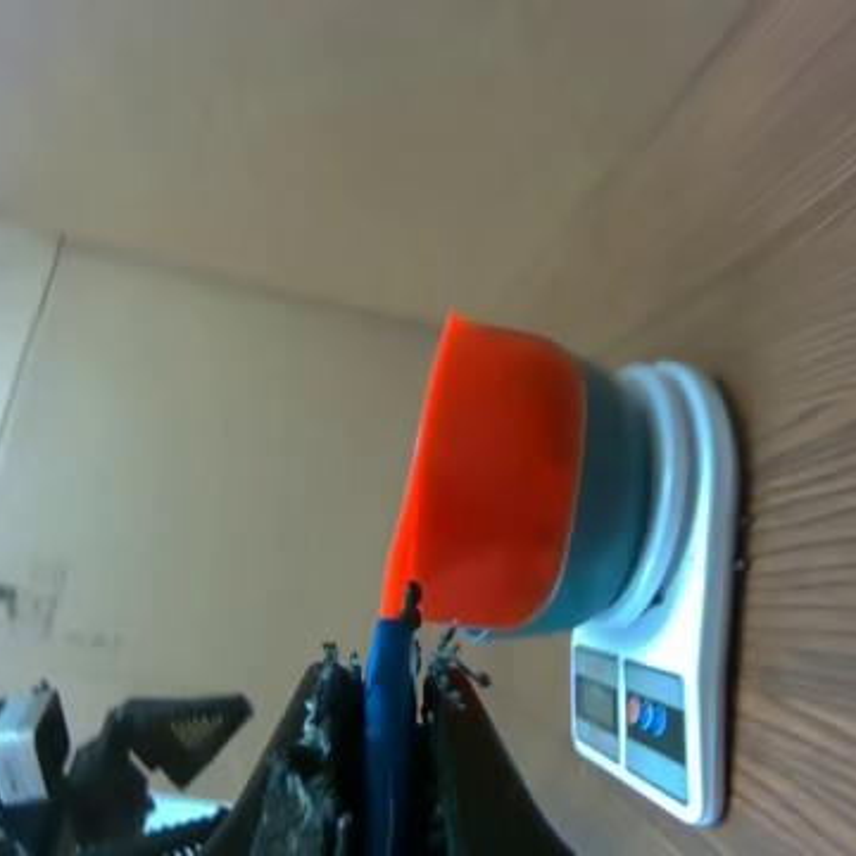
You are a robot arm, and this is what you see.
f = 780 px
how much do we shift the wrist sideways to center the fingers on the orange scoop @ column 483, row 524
I'd say 0.029 m to the right.
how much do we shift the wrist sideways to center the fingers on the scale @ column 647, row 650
I'd say 0.115 m to the right.
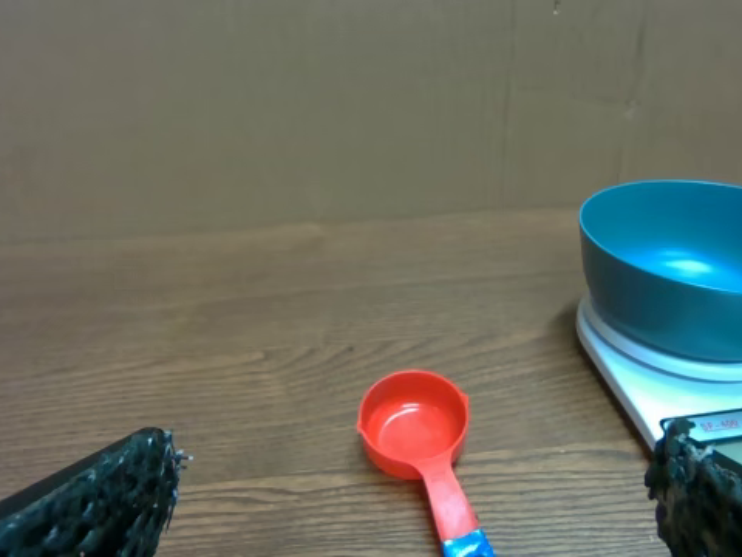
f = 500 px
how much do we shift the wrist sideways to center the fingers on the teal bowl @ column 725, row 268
I'd say 0.237 m to the right.
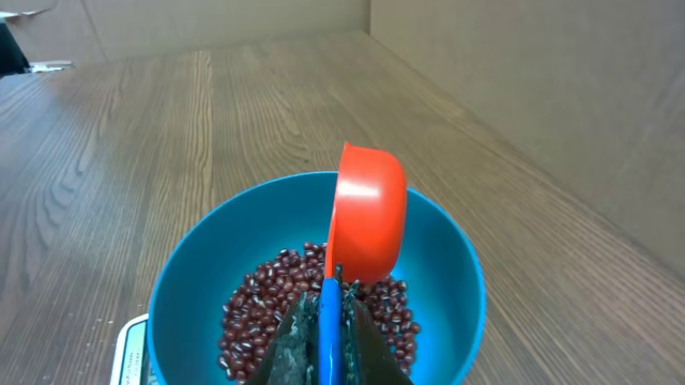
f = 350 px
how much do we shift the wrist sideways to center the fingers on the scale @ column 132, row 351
I'd say 0.145 m to the left.
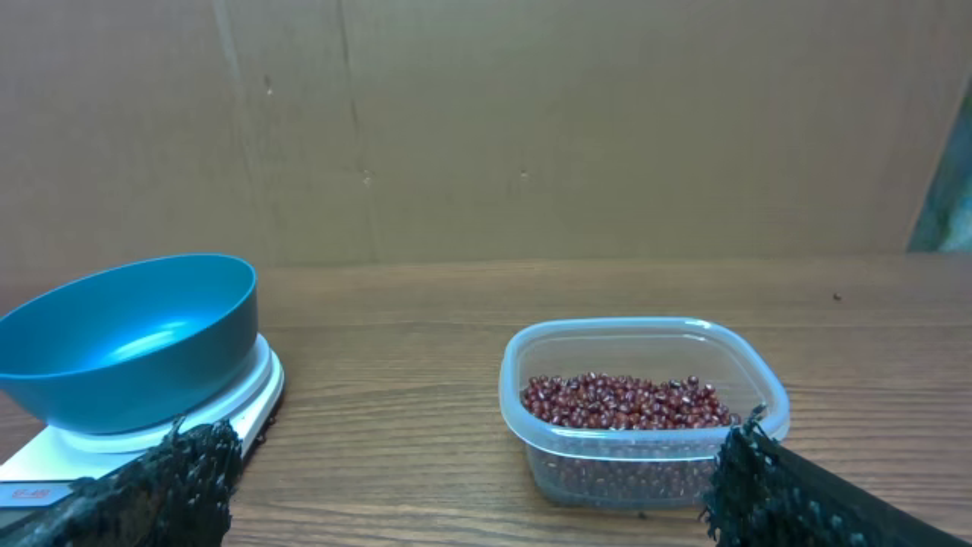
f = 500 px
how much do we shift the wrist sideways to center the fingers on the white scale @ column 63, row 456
I'd say 0.279 m to the left.
